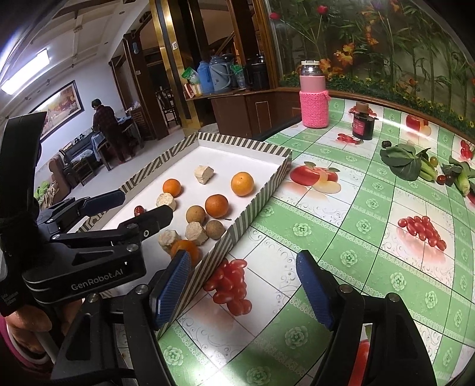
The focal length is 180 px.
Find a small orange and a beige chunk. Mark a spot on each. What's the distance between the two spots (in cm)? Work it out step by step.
Small orange: at (243, 181), depth ≈ 24.8 cm
Beige chunk: at (195, 233), depth ≈ 20.6 cm
Offset across the image ≈ 8.6 cm
Depth offset = 24.8 - 20.6 = 4.2 cm
Total distance = sqrt(offset across the image^2 + depth offset^2) = sqrt(8.6^2 + 4.2^2) = 9.6 cm
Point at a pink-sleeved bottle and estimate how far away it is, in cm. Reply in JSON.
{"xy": [314, 94], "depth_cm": 36.4}
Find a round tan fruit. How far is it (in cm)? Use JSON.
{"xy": [195, 213], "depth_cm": 22.4}
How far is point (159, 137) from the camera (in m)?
3.332
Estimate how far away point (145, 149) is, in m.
3.056
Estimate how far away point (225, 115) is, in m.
1.502
